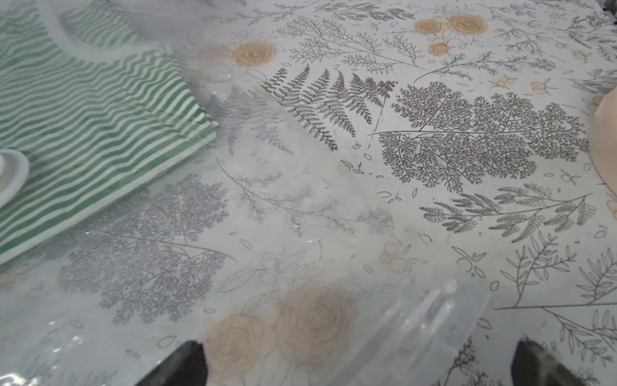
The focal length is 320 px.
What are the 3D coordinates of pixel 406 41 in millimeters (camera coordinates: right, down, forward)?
(100, -142, 306)

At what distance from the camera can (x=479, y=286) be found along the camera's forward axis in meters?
0.164

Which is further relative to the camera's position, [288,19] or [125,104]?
[288,19]

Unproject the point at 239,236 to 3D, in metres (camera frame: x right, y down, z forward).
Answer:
(-0.039, 0.024, 0.204)

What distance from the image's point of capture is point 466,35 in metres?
0.301

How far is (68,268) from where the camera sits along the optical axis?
0.687ft

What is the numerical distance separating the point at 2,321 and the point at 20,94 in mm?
204

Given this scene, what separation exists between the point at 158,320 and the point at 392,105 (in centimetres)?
20.6

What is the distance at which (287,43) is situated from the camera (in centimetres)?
32.5

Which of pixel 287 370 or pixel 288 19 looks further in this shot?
pixel 288 19

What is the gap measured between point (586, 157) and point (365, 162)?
0.520 ft

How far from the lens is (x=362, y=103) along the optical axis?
0.260m

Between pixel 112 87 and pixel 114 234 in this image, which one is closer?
pixel 114 234

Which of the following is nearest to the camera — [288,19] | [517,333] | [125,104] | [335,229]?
[517,333]

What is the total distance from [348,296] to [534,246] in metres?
0.111

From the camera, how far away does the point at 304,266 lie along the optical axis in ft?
0.613

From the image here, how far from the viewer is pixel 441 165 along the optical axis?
21.3cm

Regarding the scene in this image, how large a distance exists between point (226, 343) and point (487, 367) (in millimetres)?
127

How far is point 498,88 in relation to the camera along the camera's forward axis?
0.250 meters

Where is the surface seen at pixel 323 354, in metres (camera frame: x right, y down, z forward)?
(0.008, 0.073, 0.160)

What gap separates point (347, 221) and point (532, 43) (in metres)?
0.263

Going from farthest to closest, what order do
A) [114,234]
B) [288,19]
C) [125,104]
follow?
[288,19] > [125,104] > [114,234]

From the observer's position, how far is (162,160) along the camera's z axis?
0.247m
